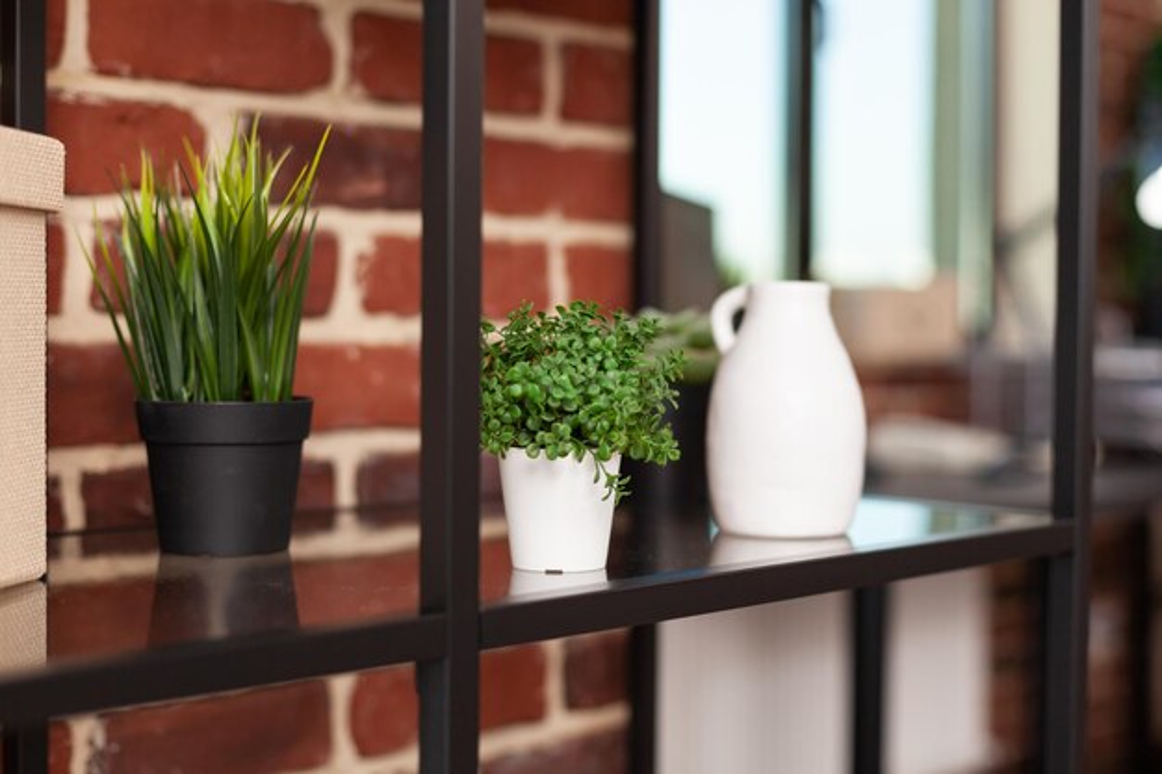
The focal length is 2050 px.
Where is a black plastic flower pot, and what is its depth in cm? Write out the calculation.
Location: (223, 474)
Endpoints: (158, 531), (309, 399)
Apparent size = sqrt((309 - 158)**2 + (531 - 399)**2) = 201 px
Real size ~ 13.6 cm
Depth = focal length * real size / apparent size = 2050 * 13.6 / 201 = 138.7 cm
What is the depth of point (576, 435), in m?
1.359
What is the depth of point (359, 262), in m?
1.703
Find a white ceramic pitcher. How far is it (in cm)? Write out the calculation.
Location: (784, 416)
Endpoints: (774, 283), (791, 537)
Apparent size = sqrt((791 - 774)**2 + (537 - 283)**2) = 255 px
Real size ~ 19.1 cm
Depth = focal length * real size / apparent size = 2050 * 19.1 / 255 = 153.5 cm
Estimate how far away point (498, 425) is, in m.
1.345
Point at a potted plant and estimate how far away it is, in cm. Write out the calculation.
Location: (216, 342)
Endpoints: (208, 160), (223, 554)
Apparent size = sqrt((223 - 208)**2 + (554 - 160)**2) = 394 px
Real size ~ 27.1 cm
Depth = focal length * real size / apparent size = 2050 * 27.1 / 394 = 141.0 cm
